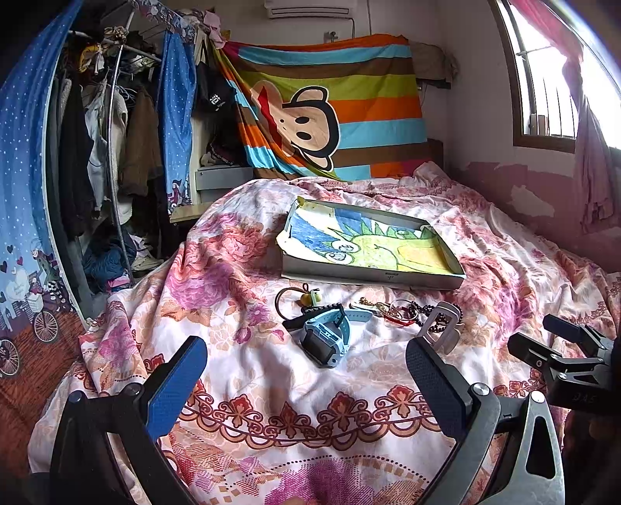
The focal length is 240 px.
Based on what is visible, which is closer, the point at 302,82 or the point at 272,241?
the point at 272,241

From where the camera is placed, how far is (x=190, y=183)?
4.324ft

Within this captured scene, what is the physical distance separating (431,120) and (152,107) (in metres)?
2.04

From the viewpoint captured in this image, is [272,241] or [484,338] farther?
[272,241]

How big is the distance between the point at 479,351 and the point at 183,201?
4.704 ft

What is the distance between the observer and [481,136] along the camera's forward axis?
1.18 m

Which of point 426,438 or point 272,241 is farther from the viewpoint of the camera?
point 272,241

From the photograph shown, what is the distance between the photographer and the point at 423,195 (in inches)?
52.04

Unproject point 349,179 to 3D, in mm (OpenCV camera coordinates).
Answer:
(316, -673, 1663)

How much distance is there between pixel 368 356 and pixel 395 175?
172.2 cm

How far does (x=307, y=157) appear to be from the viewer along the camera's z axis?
4.990 feet

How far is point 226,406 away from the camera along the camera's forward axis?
185 millimetres

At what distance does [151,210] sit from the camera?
1.06 metres

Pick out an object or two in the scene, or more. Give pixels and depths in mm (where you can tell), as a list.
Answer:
- blue watch (326, 340): 238 mm
- shallow grey box (373, 274): 380 mm
- blue curtain (23, 194)
- window (551, 78)
- striped monkey blanket (334, 109): 1448 mm
- green charm (307, 297): 328 mm

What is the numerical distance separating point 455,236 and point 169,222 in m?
1.22

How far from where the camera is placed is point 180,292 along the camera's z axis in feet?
1.04

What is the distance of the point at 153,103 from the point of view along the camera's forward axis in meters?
0.73

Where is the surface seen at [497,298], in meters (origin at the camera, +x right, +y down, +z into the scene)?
(0.344, 0.049, 0.329)
